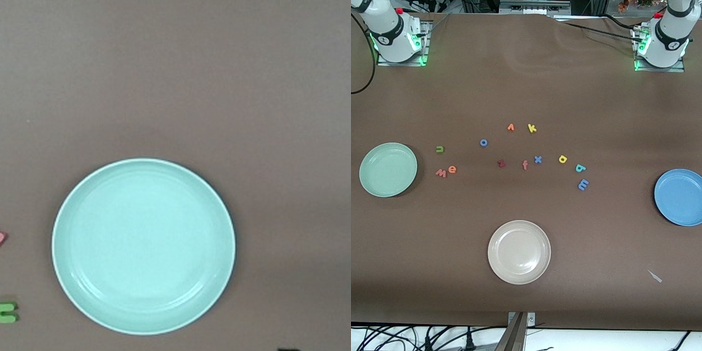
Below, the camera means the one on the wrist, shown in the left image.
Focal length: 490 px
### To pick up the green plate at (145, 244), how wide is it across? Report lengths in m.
0.201

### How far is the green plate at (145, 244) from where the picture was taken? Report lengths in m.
0.556

